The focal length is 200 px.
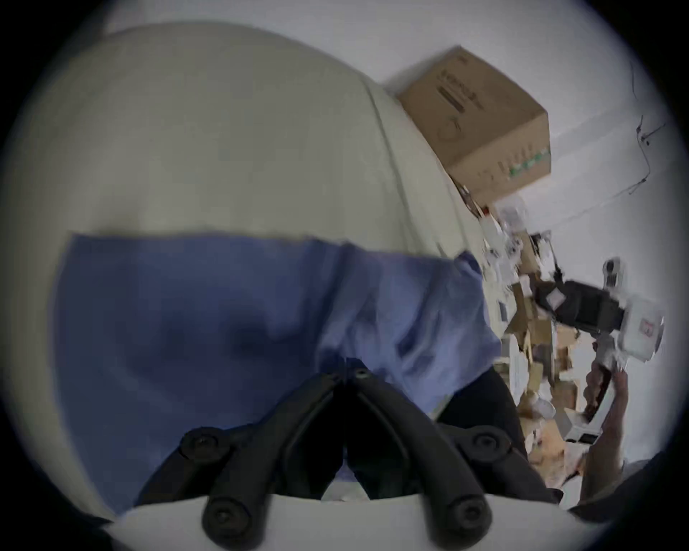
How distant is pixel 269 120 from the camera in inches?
6.51

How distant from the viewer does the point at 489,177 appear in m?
0.67

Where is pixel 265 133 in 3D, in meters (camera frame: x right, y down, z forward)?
(-0.077, -0.140, 0.158)

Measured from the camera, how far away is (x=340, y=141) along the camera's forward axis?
0.23 meters

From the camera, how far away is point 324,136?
21.2cm

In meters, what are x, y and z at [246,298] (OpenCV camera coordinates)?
(-0.058, 0.013, 0.112)

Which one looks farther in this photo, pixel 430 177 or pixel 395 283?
pixel 430 177

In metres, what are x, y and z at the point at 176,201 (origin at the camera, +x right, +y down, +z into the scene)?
(-0.108, -0.048, 0.095)

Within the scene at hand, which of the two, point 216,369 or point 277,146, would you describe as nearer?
point 216,369

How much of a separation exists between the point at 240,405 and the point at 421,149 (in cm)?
65.0

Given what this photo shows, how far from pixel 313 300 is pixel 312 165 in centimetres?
13.3

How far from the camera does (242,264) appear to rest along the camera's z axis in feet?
0.38

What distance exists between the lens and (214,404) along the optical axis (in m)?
0.08

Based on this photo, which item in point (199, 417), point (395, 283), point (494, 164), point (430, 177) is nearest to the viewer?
point (199, 417)

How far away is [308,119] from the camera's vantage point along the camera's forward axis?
8.08 inches

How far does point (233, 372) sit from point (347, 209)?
165 mm

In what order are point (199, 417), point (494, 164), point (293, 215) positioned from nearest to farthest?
point (199, 417) → point (293, 215) → point (494, 164)

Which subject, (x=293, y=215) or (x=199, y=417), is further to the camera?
(x=293, y=215)

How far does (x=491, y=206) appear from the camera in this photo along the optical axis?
3.184 feet

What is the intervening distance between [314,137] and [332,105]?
0.461 ft

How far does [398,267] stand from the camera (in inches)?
8.03

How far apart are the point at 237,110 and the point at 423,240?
0.925ft

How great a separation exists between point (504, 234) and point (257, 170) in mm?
851
